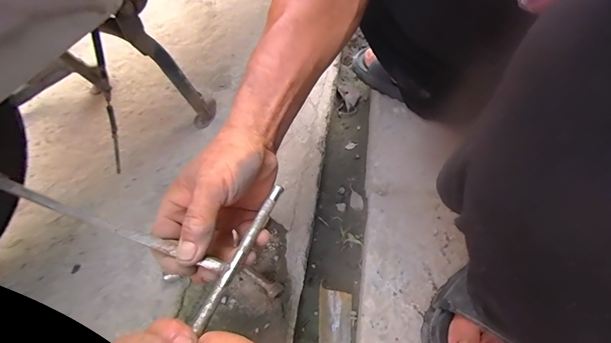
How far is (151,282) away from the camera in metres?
0.44

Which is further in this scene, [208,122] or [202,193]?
[208,122]

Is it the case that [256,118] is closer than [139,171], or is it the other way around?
[256,118]

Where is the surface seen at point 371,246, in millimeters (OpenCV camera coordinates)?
(95, 106, 456)

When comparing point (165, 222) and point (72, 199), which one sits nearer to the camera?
point (165, 222)

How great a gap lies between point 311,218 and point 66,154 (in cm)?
43.1

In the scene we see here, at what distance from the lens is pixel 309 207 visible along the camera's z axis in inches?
19.32

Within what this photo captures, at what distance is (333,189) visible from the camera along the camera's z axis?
1.825ft

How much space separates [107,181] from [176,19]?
456 mm

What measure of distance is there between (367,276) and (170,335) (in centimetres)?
28.2

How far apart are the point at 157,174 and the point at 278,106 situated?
0.32m

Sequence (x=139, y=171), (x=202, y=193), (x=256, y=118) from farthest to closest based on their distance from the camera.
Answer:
(x=139, y=171)
(x=256, y=118)
(x=202, y=193)

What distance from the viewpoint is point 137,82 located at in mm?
675

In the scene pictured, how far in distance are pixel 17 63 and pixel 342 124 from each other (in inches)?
18.83

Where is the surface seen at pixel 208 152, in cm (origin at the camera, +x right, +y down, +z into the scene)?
(-7.8, -1.6, 27.3)

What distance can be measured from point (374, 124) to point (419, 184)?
14.1 cm

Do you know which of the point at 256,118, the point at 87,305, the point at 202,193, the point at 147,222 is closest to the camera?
the point at 202,193

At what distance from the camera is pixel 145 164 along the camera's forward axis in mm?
557

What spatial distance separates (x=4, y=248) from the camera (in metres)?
0.48

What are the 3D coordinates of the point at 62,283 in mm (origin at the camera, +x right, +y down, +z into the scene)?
(-313, 146, 449)

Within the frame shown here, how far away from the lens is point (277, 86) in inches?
11.97

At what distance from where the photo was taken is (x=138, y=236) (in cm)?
27.0

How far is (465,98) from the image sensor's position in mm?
459
